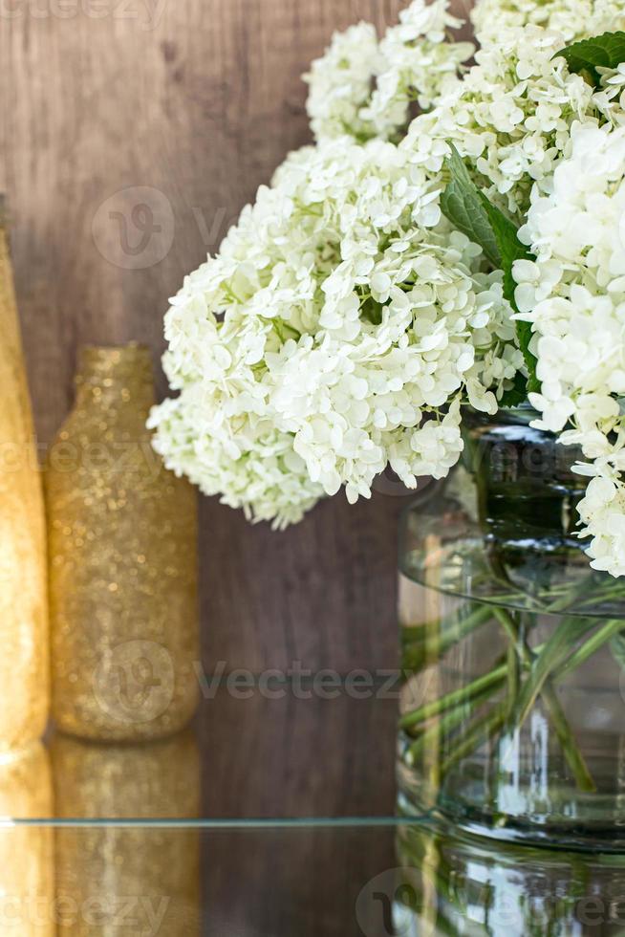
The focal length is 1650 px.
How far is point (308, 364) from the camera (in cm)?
64.7
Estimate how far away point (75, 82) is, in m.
0.93
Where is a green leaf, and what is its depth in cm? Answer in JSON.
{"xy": [492, 245], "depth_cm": 68.6}
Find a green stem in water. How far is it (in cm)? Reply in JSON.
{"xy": [549, 706], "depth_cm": 75.6}
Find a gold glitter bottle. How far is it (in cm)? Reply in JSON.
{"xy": [120, 560], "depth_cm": 88.0}
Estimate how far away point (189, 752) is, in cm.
88.8
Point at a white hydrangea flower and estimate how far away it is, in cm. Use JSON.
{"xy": [333, 338], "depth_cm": 65.5}
